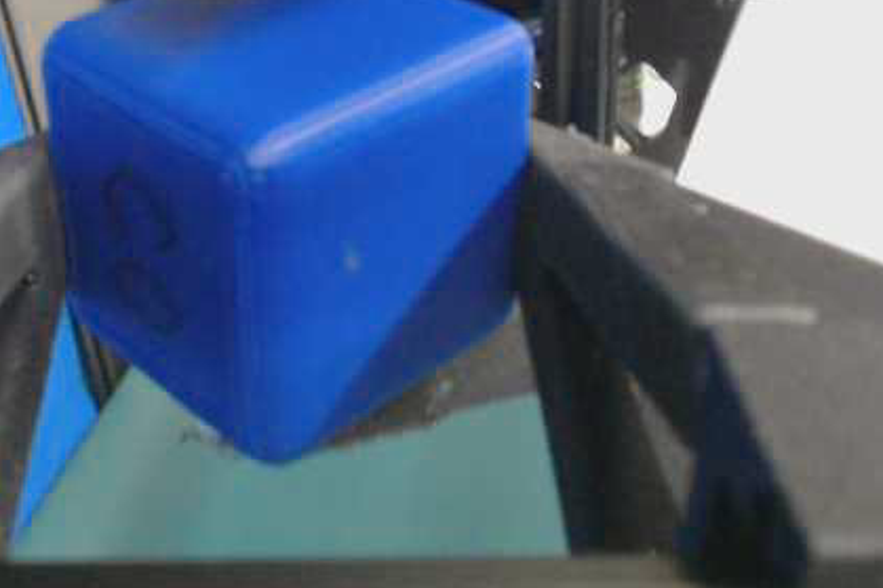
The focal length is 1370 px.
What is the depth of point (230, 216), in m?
0.122
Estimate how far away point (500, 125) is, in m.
0.138
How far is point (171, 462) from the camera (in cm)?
68.1
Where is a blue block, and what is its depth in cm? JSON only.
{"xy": [289, 161], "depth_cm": 12.1}
